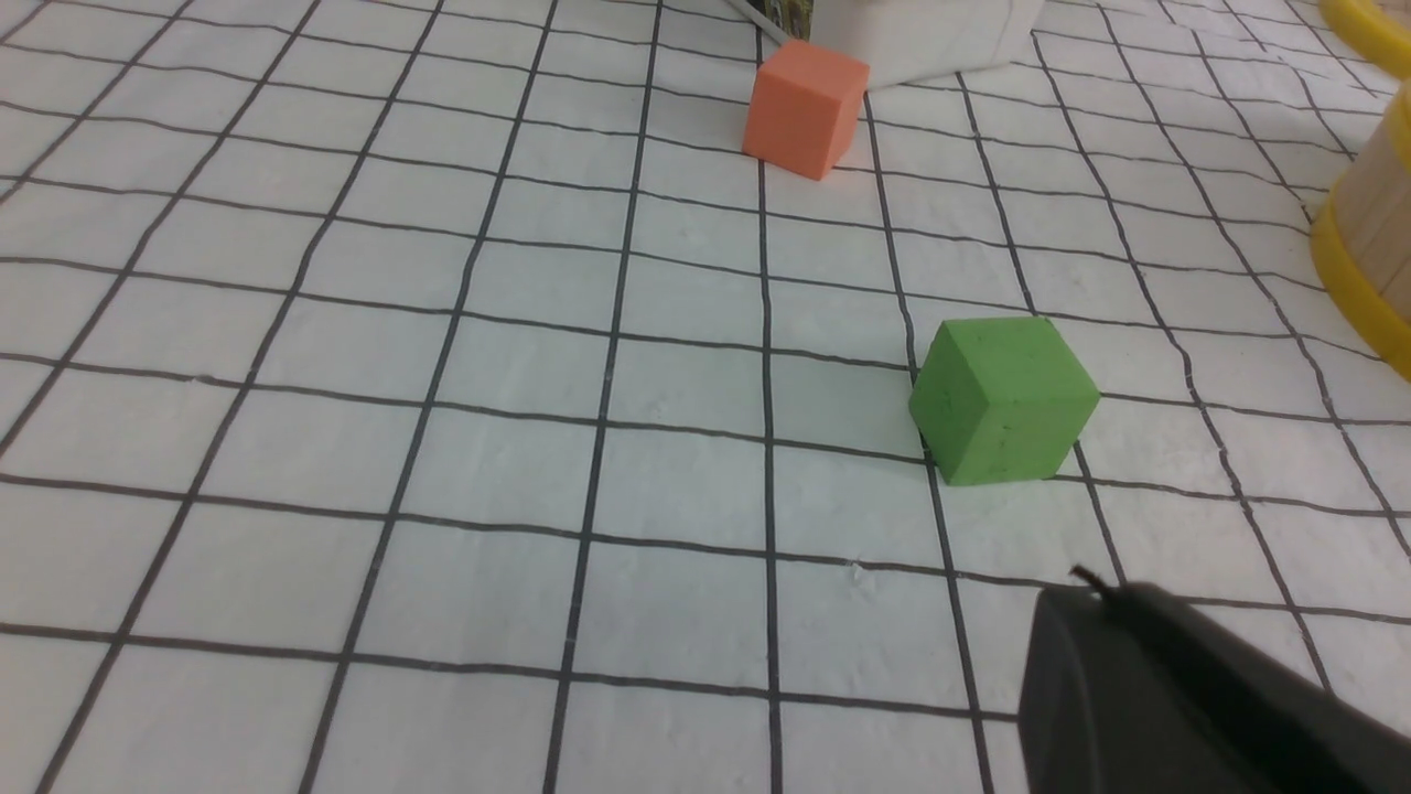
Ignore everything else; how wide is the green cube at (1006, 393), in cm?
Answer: approximately 5.6 centimeters
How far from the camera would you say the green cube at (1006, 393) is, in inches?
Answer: approximately 10.7 inches
